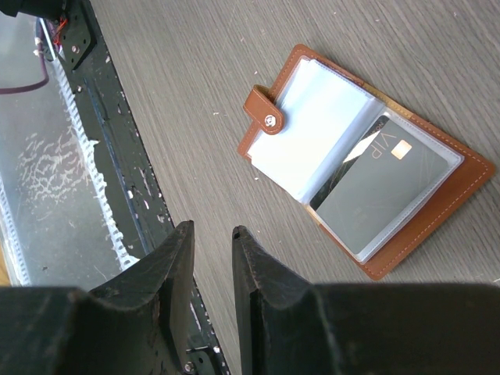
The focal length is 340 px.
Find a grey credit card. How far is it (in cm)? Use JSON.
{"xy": [384, 177], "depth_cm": 22.6}
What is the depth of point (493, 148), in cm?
20.2
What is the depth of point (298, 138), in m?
0.264
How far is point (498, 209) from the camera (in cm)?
20.4
